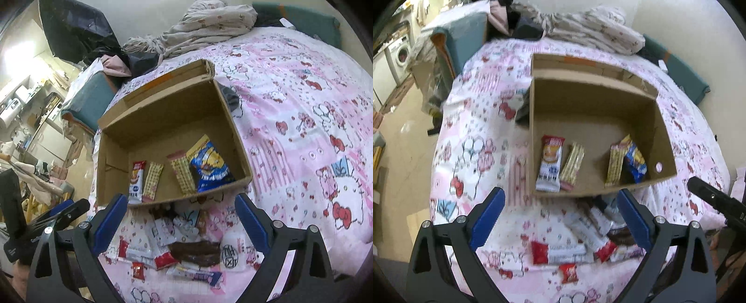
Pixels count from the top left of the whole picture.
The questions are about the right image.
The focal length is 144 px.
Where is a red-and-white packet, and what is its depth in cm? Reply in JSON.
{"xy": [549, 163], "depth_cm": 26.2}
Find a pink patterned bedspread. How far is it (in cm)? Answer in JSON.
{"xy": [478, 144], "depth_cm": 27.4}
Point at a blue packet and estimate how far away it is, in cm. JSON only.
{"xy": [635, 160], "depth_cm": 27.8}
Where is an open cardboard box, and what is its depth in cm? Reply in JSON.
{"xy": [595, 105], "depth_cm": 29.5}
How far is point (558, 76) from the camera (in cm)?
24.2
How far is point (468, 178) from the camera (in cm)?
23.2
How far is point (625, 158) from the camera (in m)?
0.28
